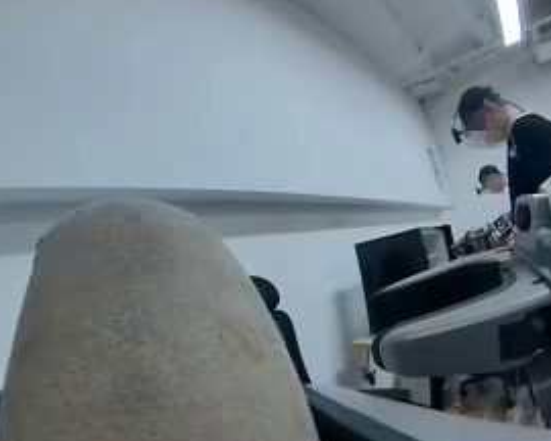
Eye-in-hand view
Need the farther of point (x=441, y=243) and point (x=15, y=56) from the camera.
Point (x=441, y=243) lies farther out.

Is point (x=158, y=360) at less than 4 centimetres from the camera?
Nope.

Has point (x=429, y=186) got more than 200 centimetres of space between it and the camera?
Yep.

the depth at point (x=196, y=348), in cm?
Somewhere near 7.5 centimetres.

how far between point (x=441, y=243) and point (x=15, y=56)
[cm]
Straight line: 208.2 centimetres.

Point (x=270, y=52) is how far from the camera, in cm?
It's 177.2 centimetres away.

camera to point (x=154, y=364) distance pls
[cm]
About 6.7 centimetres from the camera.

